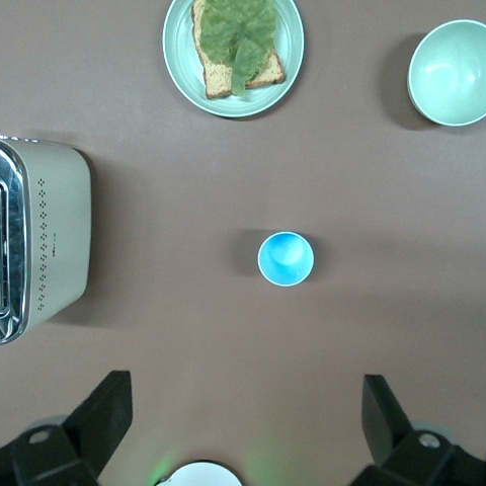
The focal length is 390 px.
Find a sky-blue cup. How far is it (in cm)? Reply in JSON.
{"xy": [286, 255], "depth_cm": 62.1}
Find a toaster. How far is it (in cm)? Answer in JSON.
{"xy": [18, 201], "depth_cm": 44.3}
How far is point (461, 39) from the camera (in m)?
0.544
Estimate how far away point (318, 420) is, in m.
0.685
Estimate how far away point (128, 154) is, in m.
0.605
